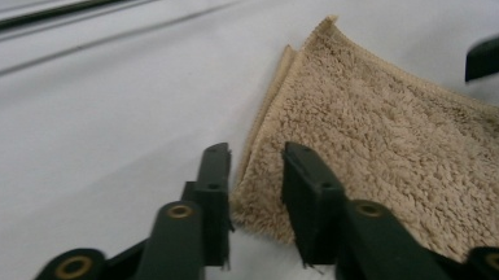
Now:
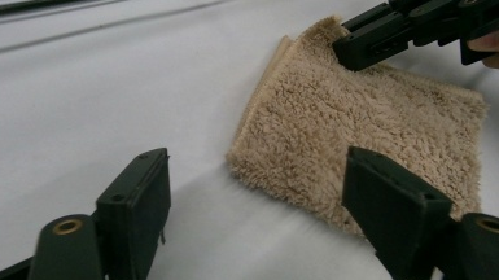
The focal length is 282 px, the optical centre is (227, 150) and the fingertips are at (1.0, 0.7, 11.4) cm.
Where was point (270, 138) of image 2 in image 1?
[276, 178]
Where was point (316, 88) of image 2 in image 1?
[327, 113]
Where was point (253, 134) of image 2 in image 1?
[258, 175]
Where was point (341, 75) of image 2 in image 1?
[354, 92]
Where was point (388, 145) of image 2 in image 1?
[407, 175]
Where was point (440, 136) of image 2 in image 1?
[462, 160]
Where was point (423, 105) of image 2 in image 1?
[442, 123]
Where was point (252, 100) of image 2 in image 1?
[254, 135]
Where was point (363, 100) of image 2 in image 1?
[380, 123]
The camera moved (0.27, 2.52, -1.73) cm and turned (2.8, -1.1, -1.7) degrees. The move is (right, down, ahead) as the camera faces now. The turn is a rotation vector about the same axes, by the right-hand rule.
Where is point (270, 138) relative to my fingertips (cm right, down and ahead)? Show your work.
In image 1: (276, 178)
Lens distortion: small
Without the rotation = (276, 178) rotated by (-2.8, 1.1, 1.7) degrees = (281, 194)
Disparity in y = 194 - 138 = 56 px
Pixels from centre = 194 - 150 = 44 px
Depth = (focal length * move down - pixels from centre * move ahead) / disparity = (282 * 2.52 - 44 * (-1.73)) / 56 = (710.64 - (-76.12)) / 56 = 786.76 / 56 = 14.0 cm
Right of the camera = (x - centre x) * depth / focal length = (270 - 227) * 14.0 / 282 = 2.1 cm
Down from the camera = (y - centre y) * depth / focal length = (138 - 150) * 14.0 / 282 = -0.6 cm
From the fingertips = (right, down, depth) - fingertips = (2.1, -0.6, 14.0) - (1.0, 0.7, 11.4) = (1.1, -1.3, 2.6) cm
Between the fingers? no
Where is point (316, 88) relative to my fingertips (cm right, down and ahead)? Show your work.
In image 1: (327, 113)
Lens distortion: small
Without the rotation = (327, 113) rotated by (-2.8, 1.1, 1.7) degrees = (333, 130)
Disparity in y = 130 - 88 = 42 px
Pixels from centre = 130 - 150 = -20 px
Depth = (focal length * move down - pixels from centre * move ahead) / disparity = (282 * 2.52 - (-20) * (-1.73)) / 42 = (710.64 - 34.6) / 42 = 676.04 / 42 = 16.1 cm
Right of the camera = (x - centre x) * depth / focal length = (316 - 227) * 16.1 / 282 = 5.1 cm
Down from the camera = (y - centre y) * depth / focal length = (88 - 150) * 16.1 / 282 = -3.5 cm
From the fingertips = (right, down, depth) - fingertips = (5.1, -3.5, 16.1) - (1.0, 0.7, 11.4) = (4.1, -4.2, 4.7) cm
Between the fingers? no
